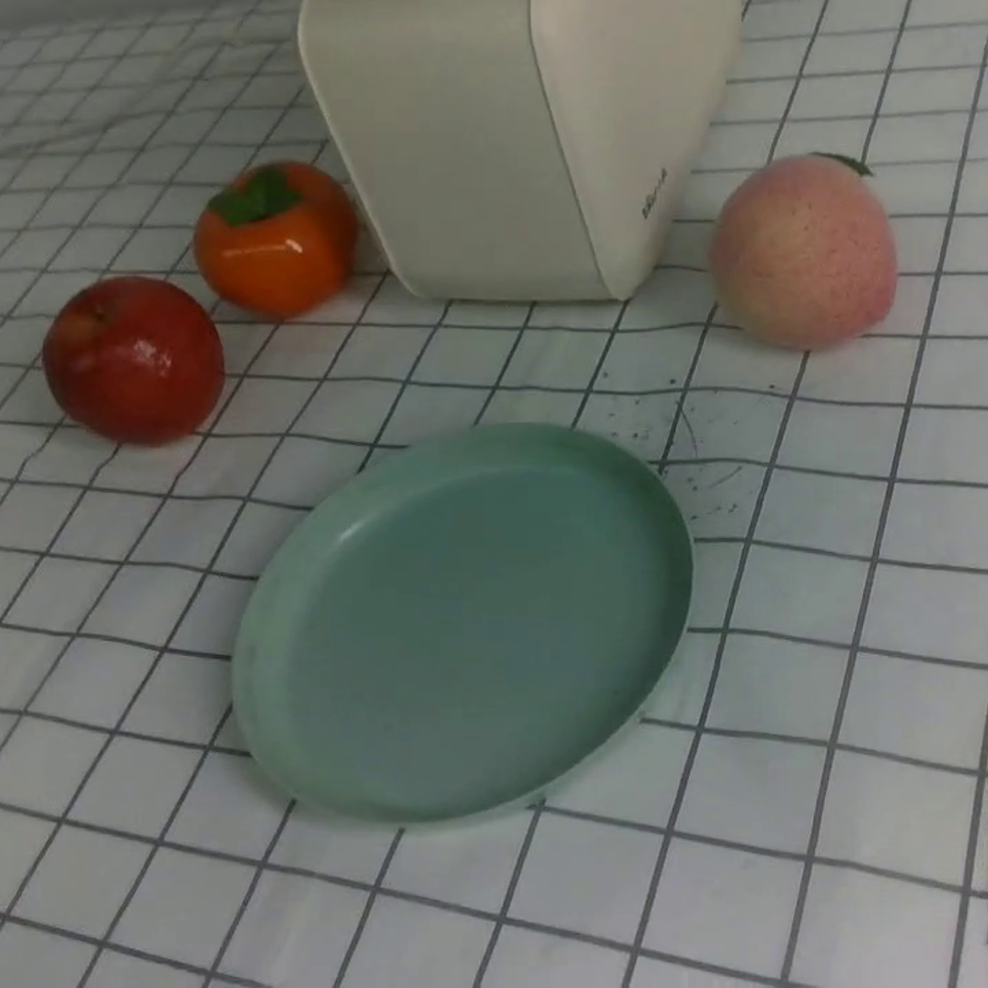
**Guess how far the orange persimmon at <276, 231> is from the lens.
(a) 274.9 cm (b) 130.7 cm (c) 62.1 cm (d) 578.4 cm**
(c) 62.1 cm

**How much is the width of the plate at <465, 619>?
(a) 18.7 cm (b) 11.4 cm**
(a) 18.7 cm

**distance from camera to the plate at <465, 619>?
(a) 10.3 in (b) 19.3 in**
(b) 19.3 in

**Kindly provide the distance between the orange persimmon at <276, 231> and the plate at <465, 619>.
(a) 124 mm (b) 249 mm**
(b) 249 mm

